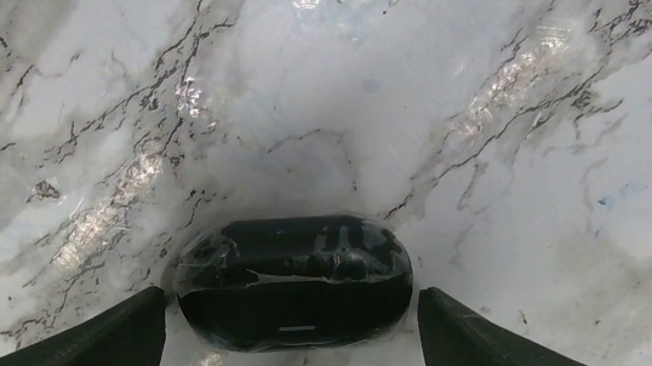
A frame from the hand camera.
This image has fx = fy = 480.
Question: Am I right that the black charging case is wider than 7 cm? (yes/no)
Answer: no

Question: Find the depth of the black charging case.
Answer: ~12.6 cm

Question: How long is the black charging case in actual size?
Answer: ~6.6 cm

